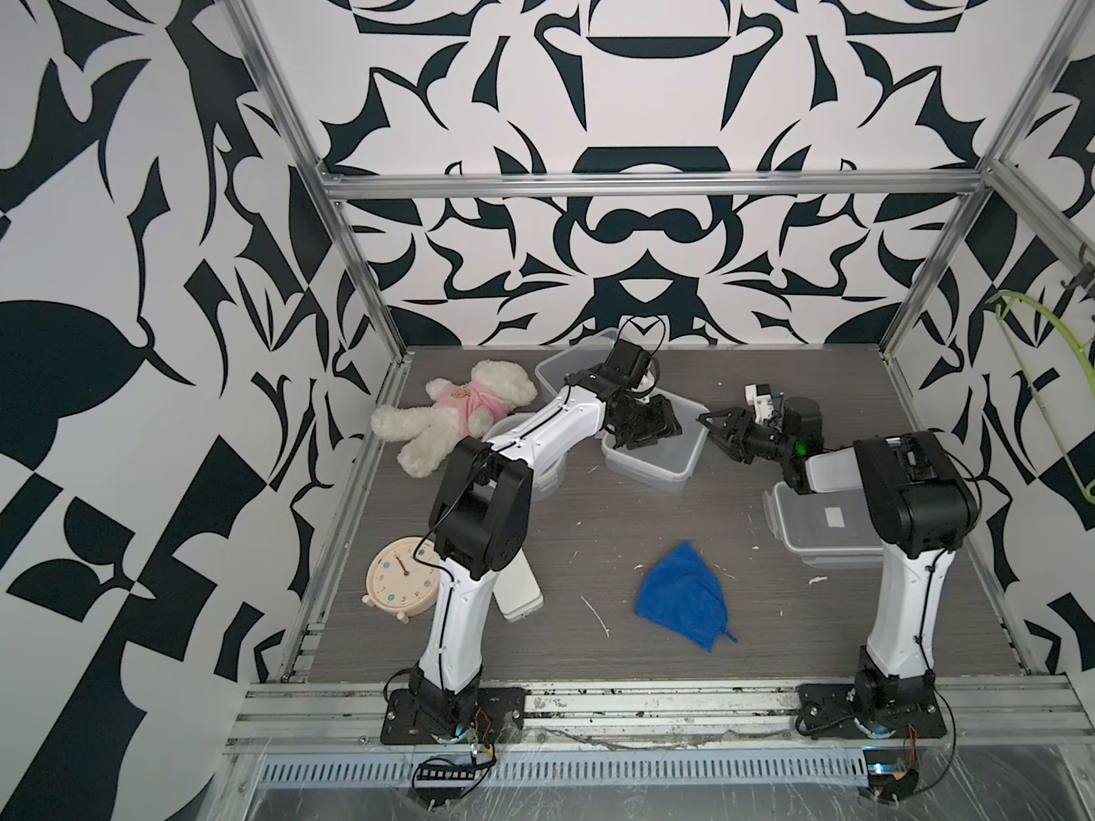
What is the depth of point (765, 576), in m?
0.885
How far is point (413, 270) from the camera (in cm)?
110.5
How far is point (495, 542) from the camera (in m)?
0.541
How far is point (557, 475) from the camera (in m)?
0.928
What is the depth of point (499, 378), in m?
1.045
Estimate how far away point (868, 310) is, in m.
1.199
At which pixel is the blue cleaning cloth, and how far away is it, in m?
(679, 594), 0.832 m
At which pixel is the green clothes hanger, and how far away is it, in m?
(1002, 315), 0.886 m
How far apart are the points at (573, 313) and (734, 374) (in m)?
0.416
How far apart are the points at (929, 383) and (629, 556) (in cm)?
76.1
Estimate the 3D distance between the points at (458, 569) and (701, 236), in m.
0.791
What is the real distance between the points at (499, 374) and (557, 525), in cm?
32.6
